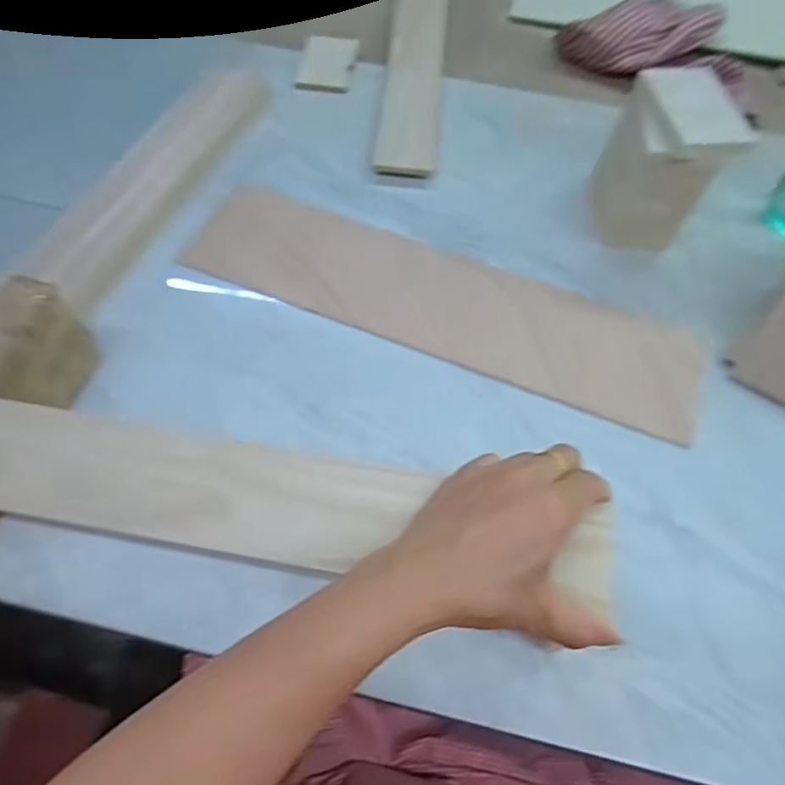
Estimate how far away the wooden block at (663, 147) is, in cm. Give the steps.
Endpoints: (719, 82), (595, 229)
Actual size ≈ 21.4 cm
Size in the image = √((719 - 595)² + (229 - 82)²) = 192 px
Focal length ≈ 560 px
Depth = focal length × actual size / size in the image = 560 × 21.4 / 192 = 62.4 cm
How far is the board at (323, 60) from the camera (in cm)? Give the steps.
Endpoints: (299, 64), (355, 64)
Actual size ≈ 8.1 cm
Size in the image = 355 - 299 = 56 px
Depth = focal length × actual size / size in the image = 560 × 8.1 / 56 = 81.0 cm
